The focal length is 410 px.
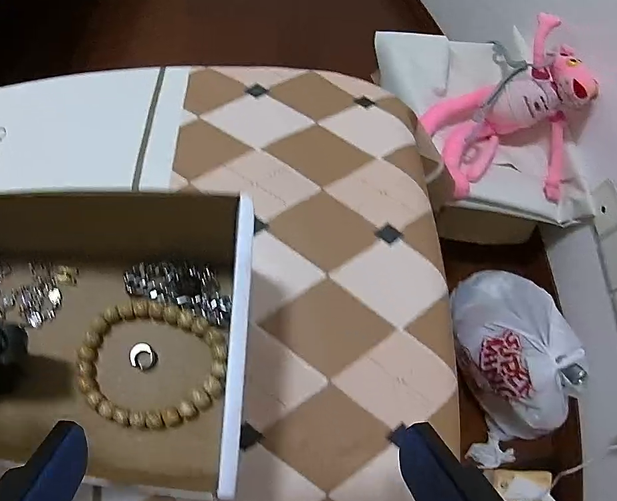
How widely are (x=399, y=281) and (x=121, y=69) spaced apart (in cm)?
98.3

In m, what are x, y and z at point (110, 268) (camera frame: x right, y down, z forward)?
(-0.111, 0.008, 0.215)

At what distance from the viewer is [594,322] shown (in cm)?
60.0

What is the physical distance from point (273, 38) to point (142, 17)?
41.3cm

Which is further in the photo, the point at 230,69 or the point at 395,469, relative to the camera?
the point at 230,69

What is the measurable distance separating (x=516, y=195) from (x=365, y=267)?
1.718 ft

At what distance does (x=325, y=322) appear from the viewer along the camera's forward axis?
0.224 meters

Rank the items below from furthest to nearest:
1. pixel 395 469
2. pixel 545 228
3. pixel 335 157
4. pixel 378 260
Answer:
pixel 545 228
pixel 335 157
pixel 378 260
pixel 395 469

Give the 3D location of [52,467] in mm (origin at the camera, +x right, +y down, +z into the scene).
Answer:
(-58, 49, 71)

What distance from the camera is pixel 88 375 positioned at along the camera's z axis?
183 mm

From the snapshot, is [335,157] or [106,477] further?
[335,157]

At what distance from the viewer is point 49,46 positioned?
94.4 centimetres

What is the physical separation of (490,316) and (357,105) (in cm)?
45.1

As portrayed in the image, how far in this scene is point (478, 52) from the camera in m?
0.765

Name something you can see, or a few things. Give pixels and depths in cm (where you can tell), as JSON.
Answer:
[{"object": "white plastic bag", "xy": [513, 353], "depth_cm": 52.7}, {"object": "pink plush toy", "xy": [525, 112], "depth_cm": 63.3}, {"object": "wooden bead bracelet", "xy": [151, 360]}, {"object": "open cardboard box", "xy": [238, 340], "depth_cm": 14.0}]

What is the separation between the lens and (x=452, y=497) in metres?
0.076

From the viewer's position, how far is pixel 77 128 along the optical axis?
0.860 feet

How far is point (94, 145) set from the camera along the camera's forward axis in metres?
0.257
